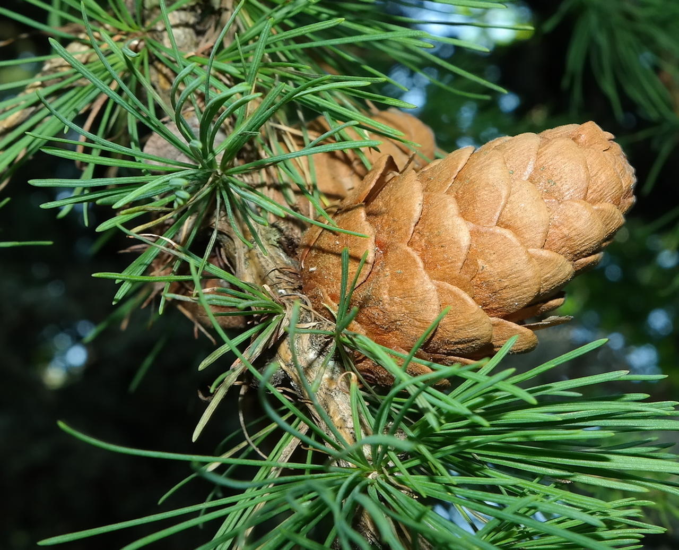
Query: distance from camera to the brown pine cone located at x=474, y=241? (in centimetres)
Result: about 7.9 cm
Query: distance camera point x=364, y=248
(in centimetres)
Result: about 8.2 cm
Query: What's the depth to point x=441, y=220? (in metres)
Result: about 0.080 m
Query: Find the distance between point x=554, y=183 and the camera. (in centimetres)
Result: about 8.0 cm
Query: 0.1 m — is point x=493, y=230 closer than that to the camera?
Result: yes
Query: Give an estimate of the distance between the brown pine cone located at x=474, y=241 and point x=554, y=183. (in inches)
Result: about 0.4 in
